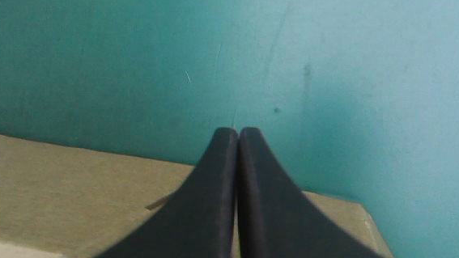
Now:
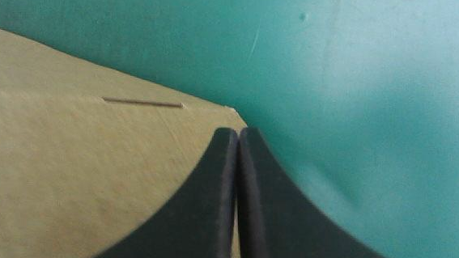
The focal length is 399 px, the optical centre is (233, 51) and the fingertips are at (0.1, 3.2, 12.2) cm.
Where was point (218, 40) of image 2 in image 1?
[198, 131]
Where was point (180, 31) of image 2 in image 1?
[156, 122]
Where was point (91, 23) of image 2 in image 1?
[56, 114]
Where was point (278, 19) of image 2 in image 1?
[254, 111]
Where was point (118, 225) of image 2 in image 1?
out of view
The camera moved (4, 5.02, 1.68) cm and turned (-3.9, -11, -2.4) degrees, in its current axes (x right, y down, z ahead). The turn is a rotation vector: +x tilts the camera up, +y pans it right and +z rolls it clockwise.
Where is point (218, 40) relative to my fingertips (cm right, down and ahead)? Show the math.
Same point in image 1: (198, 131)
Lens distortion: small
With the camera's turn undone = (198, 131) rotated by (3.9, 11, 2.4) degrees = (272, 103)
Disparity in y = 103 - 40 = 63 px
Pixels from centre = 103 - 51 = 52 px
Depth = (focal length * move down - pixels from centre * move ahead) / disparity = (399 * 5.02 - 52 * 1.68) / 63 = (2002.98 - 87.36) / 63 = 1915.62 / 63 = 30.4 cm
Right of the camera = (x - centre x) * depth / focal length = (218 - 233) * 30.4 / 399 = -1.1 cm
Down from the camera = (y - centre y) * depth / focal length = (40 - 51) * 30.4 / 399 = -0.8 cm
From the fingertips = (right, down, depth) - fingertips = (-1.1, -0.8, 30.4) - (0.1, 3.2, 12.2) = (-1.2, -4.0, 18.2) cm
Between the fingers? no
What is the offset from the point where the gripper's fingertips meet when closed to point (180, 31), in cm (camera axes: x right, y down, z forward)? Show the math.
Same point in image 1: (156, 122)
Lens distortion: small
With the camera's turn undone = (156, 122) rotated by (3.9, 11, 2.4) degrees = (232, 92)
Disparity in y = 92 - 31 = 61 px
Pixels from centre = 92 - 51 = 41 px
Depth = (focal length * move down - pixels from centre * move ahead) / disparity = (399 * 5.02 - 41 * 1.68) / 61 = (2002.98 - 68.88) / 61 = 1934.1 / 61 = 31.7 cm
Right of the camera = (x - centre x) * depth / focal length = (180 - 233) * 31.7 / 399 = -4.2 cm
Down from the camera = (y - centre y) * depth / focal length = (31 - 51) * 31.7 / 399 = -1.6 cm
From the fingertips = (right, down, depth) - fingertips = (-4.2, -1.6, 31.7) - (0.1, 3.2, 12.2) = (-4.3, -4.8, 19.5) cm
Between the fingers? no
